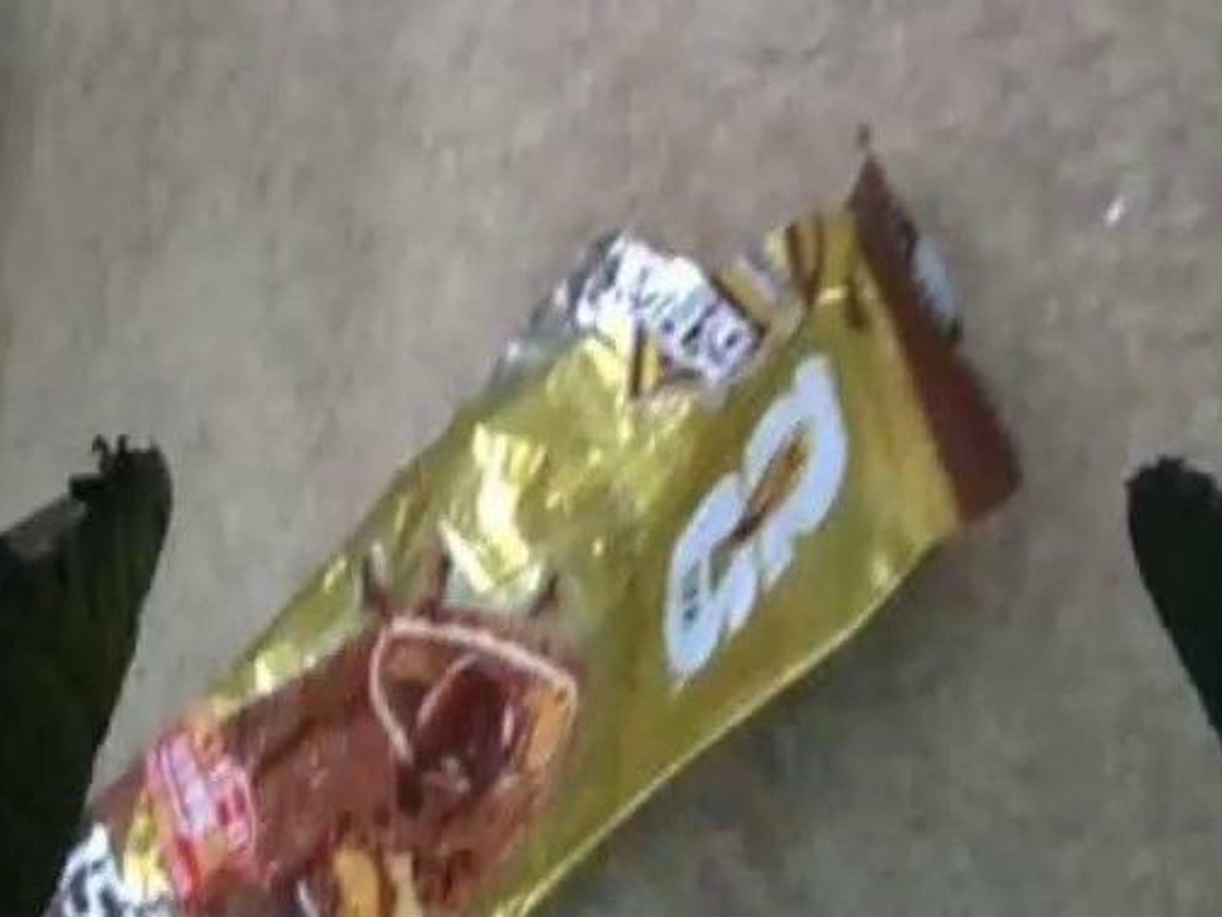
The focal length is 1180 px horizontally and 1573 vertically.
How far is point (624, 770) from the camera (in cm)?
16.7
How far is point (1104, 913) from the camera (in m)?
0.145
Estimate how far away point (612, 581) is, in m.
0.173
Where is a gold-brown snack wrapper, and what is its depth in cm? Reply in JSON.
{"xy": [706, 464], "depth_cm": 16.5}
